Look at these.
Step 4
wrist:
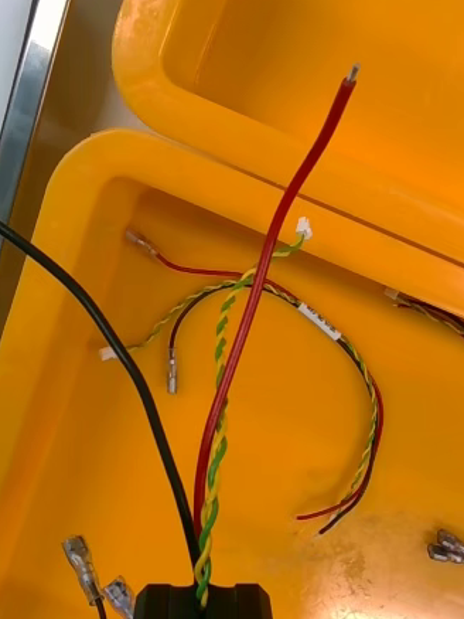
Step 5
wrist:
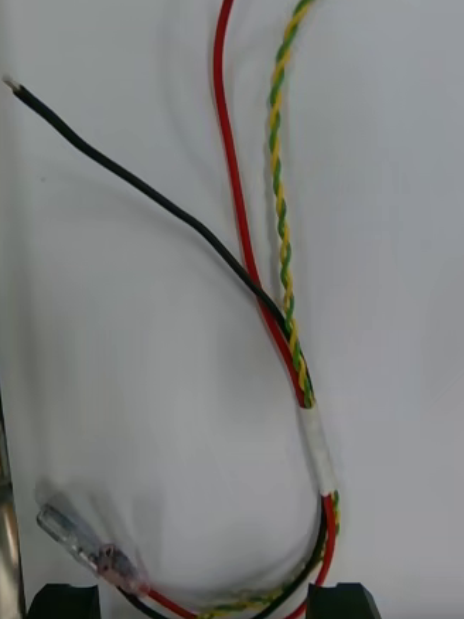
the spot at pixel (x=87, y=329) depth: 5.0 in
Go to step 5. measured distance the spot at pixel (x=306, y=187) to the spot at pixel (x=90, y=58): 2.0 in
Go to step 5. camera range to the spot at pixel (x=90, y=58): 4.5 in
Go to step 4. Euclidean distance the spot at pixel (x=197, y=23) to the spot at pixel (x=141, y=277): 4.2 in
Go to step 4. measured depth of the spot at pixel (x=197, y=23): 7.9 in
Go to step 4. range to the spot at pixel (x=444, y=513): 11.0 in
